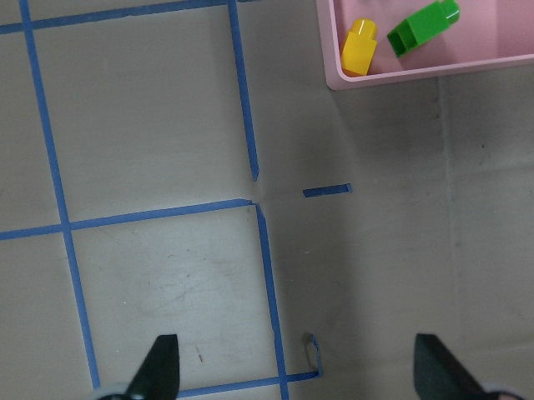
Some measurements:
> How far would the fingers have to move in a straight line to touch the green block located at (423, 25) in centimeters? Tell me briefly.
Estimated at 37.0 centimetres.
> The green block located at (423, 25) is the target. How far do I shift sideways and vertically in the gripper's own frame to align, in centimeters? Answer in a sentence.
You'd move 14.5 centimetres right and 21.2 centimetres up.
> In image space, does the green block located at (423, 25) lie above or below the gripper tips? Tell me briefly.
The green block located at (423, 25) appears above the gripper tips in the image.
